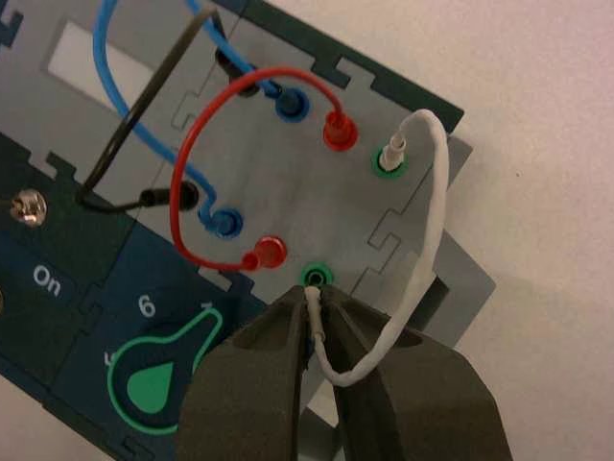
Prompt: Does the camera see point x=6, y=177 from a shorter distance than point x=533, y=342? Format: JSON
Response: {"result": true}

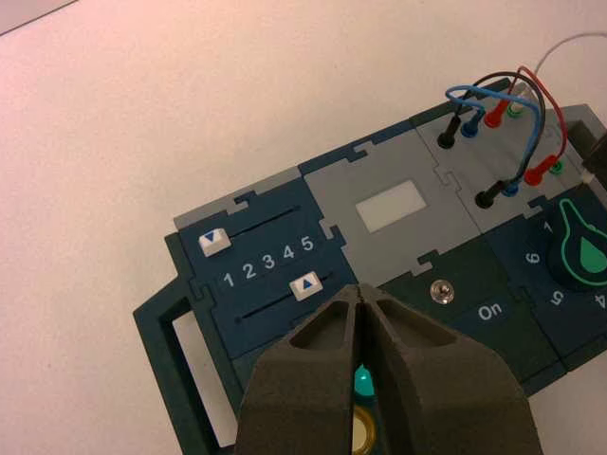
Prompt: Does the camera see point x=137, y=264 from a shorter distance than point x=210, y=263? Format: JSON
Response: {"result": false}

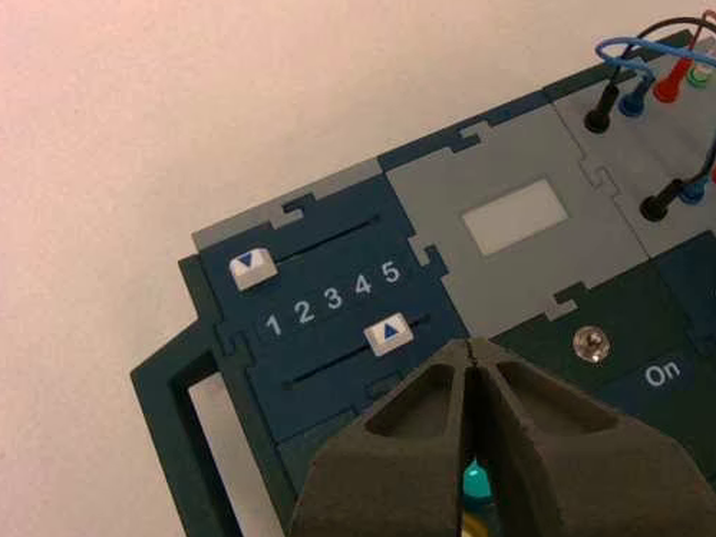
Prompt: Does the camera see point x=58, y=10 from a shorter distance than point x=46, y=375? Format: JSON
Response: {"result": false}

